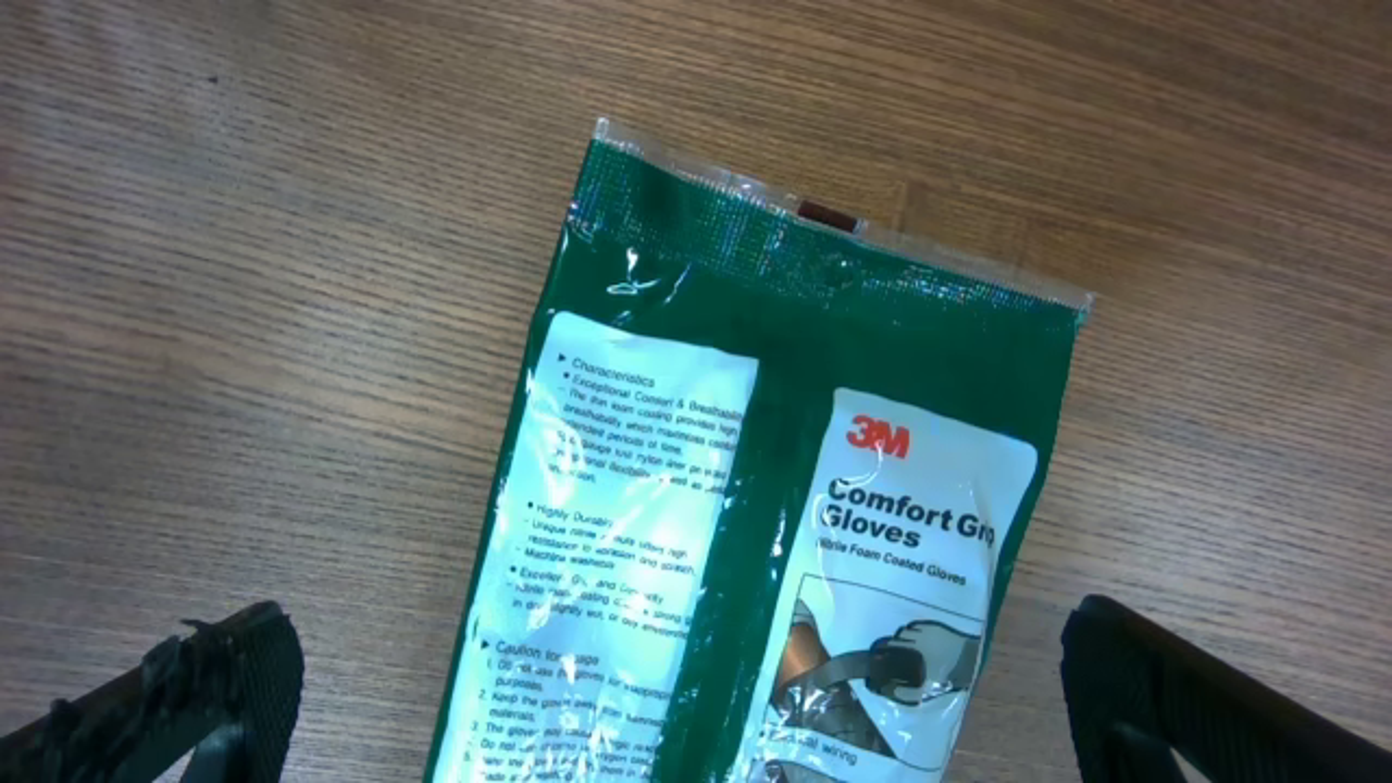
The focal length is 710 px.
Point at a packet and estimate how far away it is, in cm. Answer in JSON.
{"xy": [786, 416], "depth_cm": 17.1}
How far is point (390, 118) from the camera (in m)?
0.172
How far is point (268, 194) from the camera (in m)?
0.168
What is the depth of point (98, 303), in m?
0.163
